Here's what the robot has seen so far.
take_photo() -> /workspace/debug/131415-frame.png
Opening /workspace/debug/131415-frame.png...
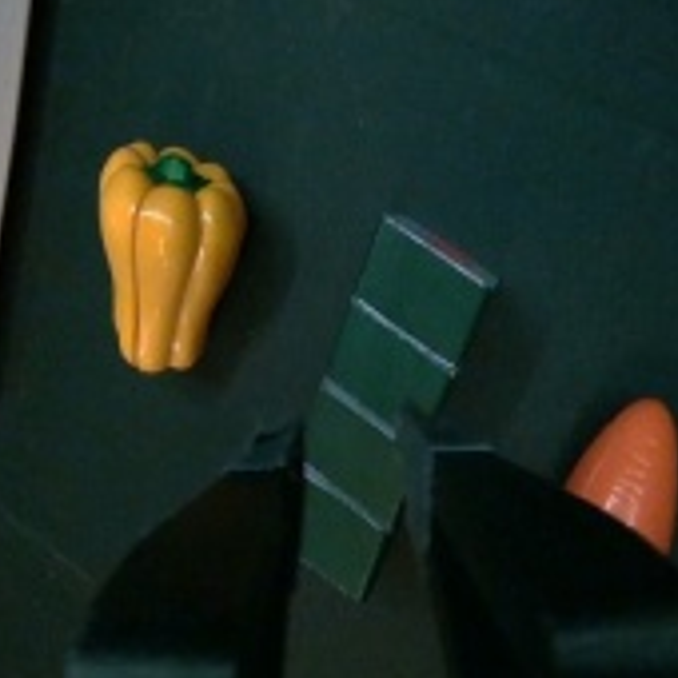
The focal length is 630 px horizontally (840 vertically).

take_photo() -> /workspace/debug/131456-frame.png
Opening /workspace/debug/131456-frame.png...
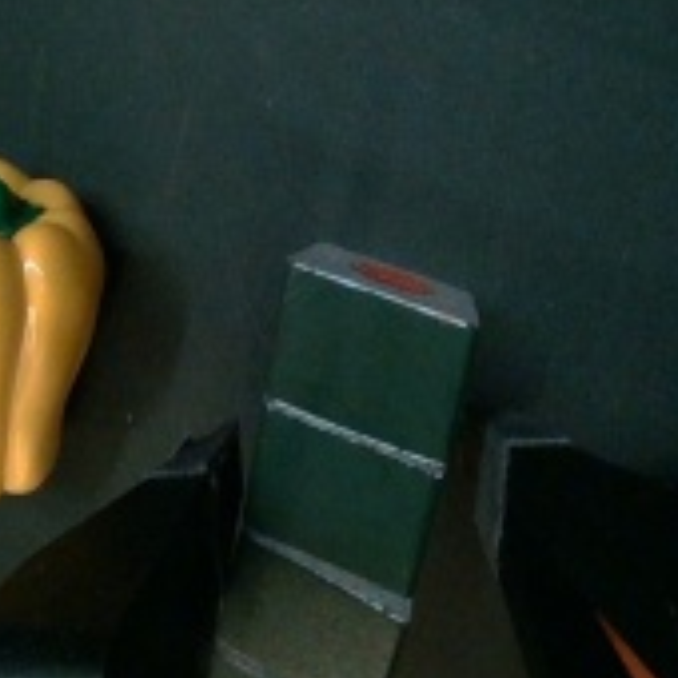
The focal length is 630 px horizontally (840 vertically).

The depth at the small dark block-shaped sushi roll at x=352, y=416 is 11.6 cm.
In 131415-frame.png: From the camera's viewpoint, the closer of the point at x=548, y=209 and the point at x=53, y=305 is the point at x=548, y=209.
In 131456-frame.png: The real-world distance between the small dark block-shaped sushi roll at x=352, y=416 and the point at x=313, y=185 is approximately 5.4 cm.
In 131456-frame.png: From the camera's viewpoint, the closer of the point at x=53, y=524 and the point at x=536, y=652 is the point at x=536, y=652.
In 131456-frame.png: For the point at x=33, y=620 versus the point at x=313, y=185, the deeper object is the point at x=313, y=185.
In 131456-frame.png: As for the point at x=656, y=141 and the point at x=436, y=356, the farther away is the point at x=656, y=141.
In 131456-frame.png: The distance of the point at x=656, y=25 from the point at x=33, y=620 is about 14.6 cm.
